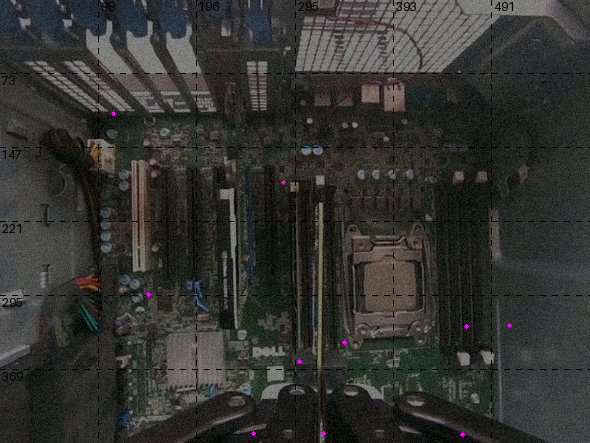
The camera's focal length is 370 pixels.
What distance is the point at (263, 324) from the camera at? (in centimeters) Approx. 29.8 centimetres.
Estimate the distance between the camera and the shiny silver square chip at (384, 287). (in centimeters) Approx. 29.8 centimetres.
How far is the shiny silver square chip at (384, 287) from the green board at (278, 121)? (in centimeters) Approx. 16.2 centimetres.
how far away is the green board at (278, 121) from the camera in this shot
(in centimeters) Approx. 30.2 centimetres.
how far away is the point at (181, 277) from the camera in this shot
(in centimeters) Approx. 29.4 centimetres.
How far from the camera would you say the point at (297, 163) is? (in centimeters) Approx. 30.1 centimetres.
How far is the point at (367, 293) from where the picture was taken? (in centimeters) Approx. 29.6 centimetres.
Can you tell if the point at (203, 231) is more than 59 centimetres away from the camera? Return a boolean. False
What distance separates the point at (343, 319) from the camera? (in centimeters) Approx. 30.1 centimetres.
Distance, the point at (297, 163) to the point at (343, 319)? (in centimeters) Approx. 13.4 centimetres.
